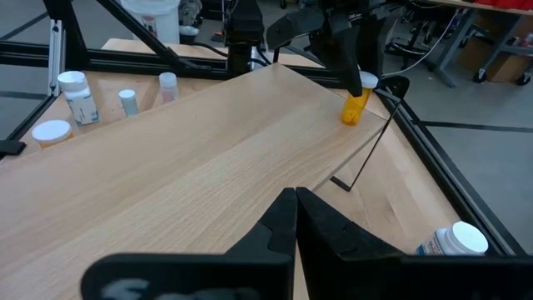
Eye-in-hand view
### Sweeping the gripper from the image's left edge toward its right edge, which object does it meet first, the small orange bottle at (356, 102) or the cap at (51, 132)?
The cap

### Which side of the photo is the small orange bottle at (356, 102) on, right or left?
Right

### In the camera view, which side of the cap at (51, 132), left or right, faces toward the gripper?
Right

